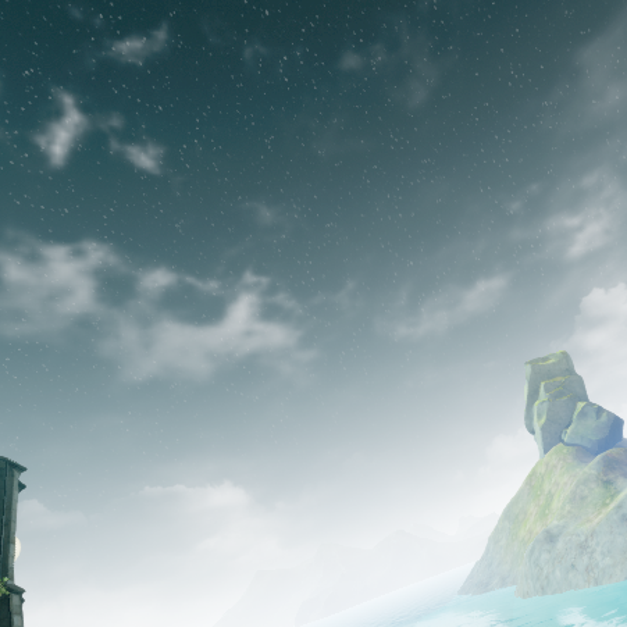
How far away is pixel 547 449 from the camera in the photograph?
55902 mm

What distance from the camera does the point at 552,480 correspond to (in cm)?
4929

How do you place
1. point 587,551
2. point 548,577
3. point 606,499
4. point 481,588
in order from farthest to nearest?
point 481,588, point 606,499, point 548,577, point 587,551

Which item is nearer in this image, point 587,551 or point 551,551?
point 587,551

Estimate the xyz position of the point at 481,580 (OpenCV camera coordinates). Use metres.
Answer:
(21.64, 34.33, 52.38)

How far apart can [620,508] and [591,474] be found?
8242 mm

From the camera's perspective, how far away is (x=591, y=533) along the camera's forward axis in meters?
29.1

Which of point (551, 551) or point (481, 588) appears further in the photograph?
point (481, 588)

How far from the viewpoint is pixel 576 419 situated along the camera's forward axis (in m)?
54.1

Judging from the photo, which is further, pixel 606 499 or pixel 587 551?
pixel 606 499

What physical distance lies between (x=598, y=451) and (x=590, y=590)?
28625mm

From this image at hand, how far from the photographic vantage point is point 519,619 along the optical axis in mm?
32208

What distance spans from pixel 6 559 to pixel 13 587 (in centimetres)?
128

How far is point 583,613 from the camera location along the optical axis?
25.1m

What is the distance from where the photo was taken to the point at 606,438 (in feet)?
163

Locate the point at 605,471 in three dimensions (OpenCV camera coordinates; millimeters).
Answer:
(25409, 13947, 35328)

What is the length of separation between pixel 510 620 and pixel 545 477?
17899 millimetres

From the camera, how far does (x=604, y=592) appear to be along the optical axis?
2479 cm

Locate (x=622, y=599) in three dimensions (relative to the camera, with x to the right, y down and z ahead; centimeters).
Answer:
(1807, 1684, 2316)

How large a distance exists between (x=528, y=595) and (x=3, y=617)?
33480mm

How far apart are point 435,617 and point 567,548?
32958mm

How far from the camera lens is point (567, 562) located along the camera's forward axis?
1149 inches

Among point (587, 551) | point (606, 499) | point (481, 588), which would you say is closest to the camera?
point (587, 551)
